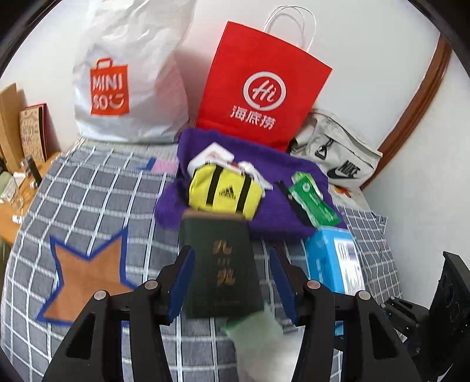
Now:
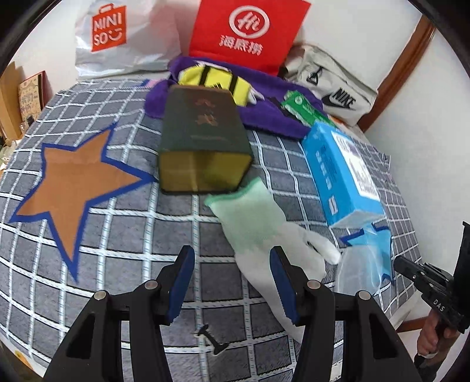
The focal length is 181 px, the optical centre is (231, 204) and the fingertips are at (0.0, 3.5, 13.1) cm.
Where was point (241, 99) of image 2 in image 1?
[252, 210]
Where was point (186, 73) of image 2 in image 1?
[196, 174]
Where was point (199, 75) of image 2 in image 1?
[210, 177]
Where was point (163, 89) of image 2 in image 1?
[174, 200]
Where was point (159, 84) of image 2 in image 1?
[169, 190]
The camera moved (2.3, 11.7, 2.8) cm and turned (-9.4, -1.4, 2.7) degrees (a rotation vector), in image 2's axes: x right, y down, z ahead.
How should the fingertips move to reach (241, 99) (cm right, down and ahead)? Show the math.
Match in image 1: (252, 210)
Lens distortion: too large to triangulate
Depth by eye ≈ 24.2 cm
Right of the camera ≈ 1.5 cm
Down from the camera ≈ -15.9 cm
From the fingertips = (right, down, depth) - fingertips = (1.5, -15.9, 24.2) - (0.0, 3.5, 13.1) = (1.5, -19.4, 11.1) cm
Between the fingers? no
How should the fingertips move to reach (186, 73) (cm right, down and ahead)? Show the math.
Match in image 1: (196, 174)
Lens distortion: too large to triangulate
Depth by eye ≈ 21.2 cm
Right of the camera ≈ -6.8 cm
Down from the camera ≈ -19.6 cm
From the fingertips = (right, down, depth) - fingertips = (-6.8, -19.6, 21.2) - (0.0, 3.5, 13.1) = (-6.8, -23.1, 8.1) cm
Between the fingers? no
